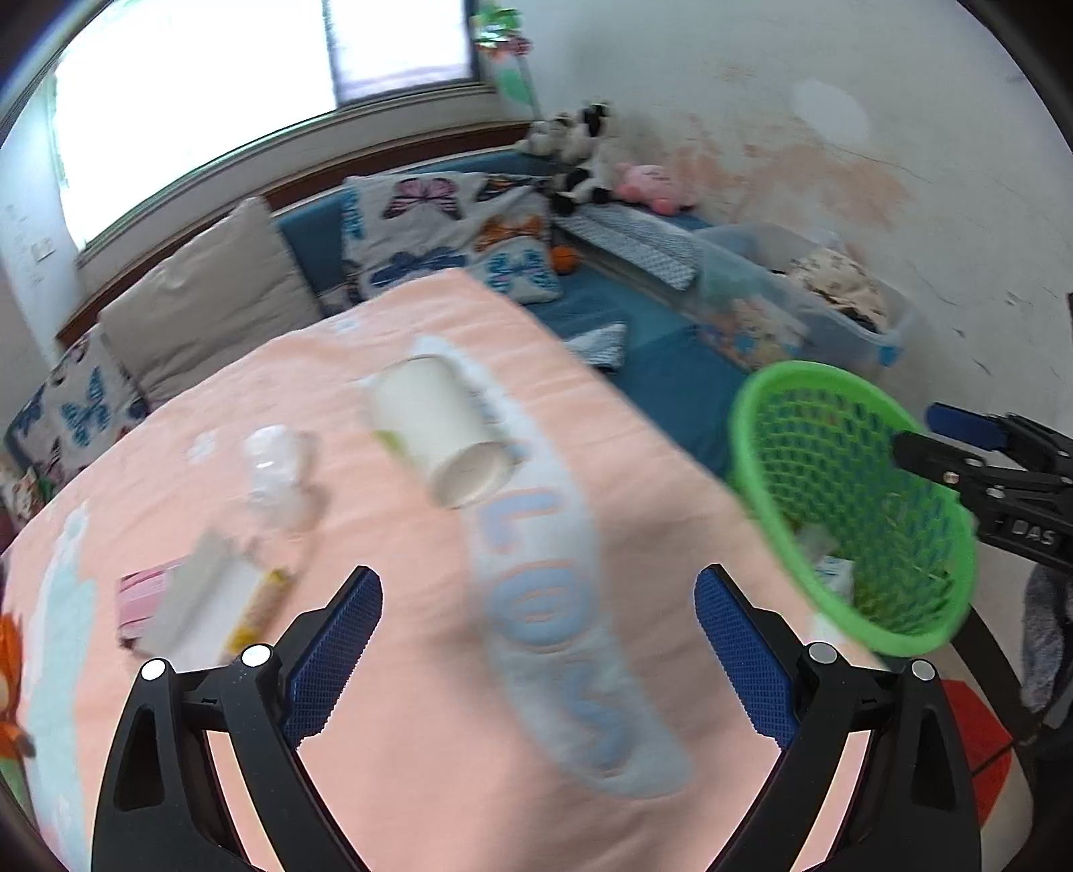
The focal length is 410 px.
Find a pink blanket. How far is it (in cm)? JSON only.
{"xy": [416, 738], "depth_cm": 16.2}
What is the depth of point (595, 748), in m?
0.16
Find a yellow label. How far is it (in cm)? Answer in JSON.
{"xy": [257, 610], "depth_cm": 18.8}
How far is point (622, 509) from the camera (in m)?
0.24
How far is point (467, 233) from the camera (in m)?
0.98
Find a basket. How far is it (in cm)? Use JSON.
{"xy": [852, 497], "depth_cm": 35.5}
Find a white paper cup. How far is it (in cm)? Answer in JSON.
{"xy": [443, 430], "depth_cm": 22.6}
